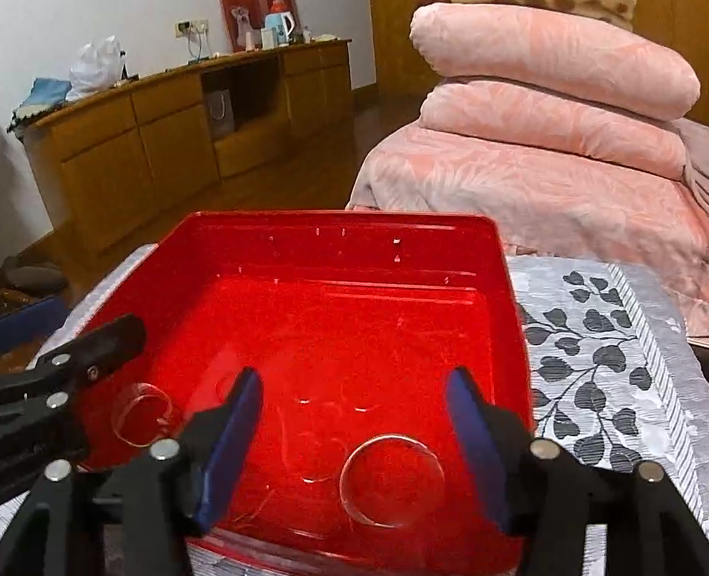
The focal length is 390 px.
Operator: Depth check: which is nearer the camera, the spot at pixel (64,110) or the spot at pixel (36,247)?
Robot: The spot at pixel (64,110)
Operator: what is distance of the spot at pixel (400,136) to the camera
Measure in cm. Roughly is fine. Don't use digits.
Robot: Eighty-one centimetres
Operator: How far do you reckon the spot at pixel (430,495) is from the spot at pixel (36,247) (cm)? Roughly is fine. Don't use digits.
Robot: One hundred ninety-six centimetres
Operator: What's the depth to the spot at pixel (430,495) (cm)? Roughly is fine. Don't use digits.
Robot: Seventeen centimetres
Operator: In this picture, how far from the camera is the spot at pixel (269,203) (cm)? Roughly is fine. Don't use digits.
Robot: One hundred sixty centimetres
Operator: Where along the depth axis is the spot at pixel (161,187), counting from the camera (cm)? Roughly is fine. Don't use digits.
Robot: One hundred forty-nine centimetres
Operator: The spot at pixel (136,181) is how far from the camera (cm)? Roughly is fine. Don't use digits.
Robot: One hundred thirty-seven centimetres
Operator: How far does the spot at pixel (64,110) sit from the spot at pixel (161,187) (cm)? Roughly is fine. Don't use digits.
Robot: Fifty-eight centimetres
